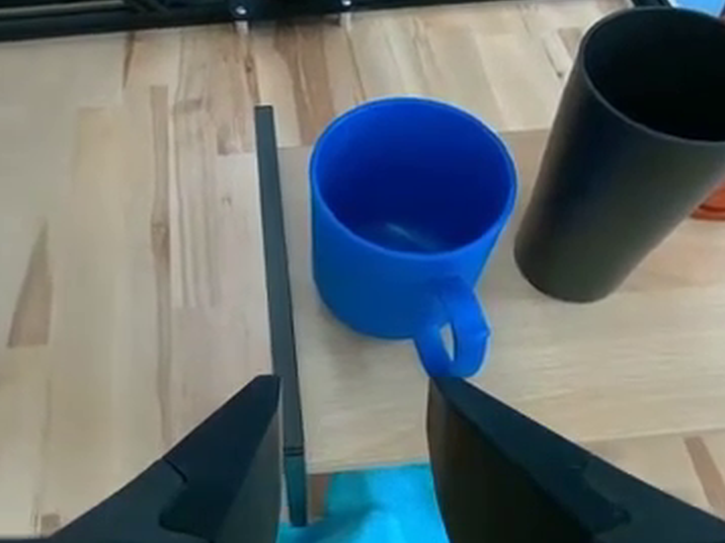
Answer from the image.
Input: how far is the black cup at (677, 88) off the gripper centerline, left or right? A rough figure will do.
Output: right by 15 centimetres
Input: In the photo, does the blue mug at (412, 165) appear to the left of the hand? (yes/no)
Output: no
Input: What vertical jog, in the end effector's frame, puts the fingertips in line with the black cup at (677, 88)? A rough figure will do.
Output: up by 4 centimetres
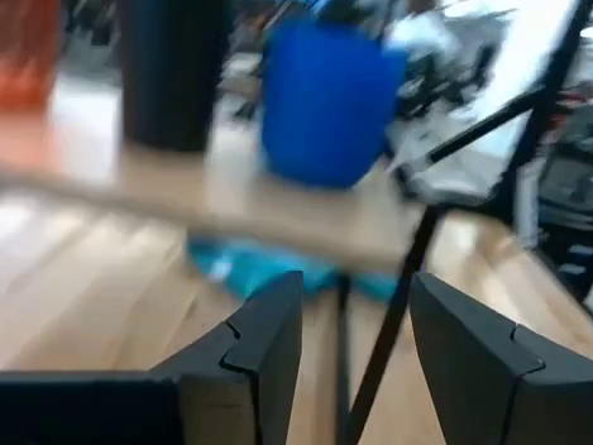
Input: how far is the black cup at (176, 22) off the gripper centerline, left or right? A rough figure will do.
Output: left by 9 centimetres
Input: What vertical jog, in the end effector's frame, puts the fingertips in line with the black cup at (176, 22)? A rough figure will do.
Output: up by 8 centimetres
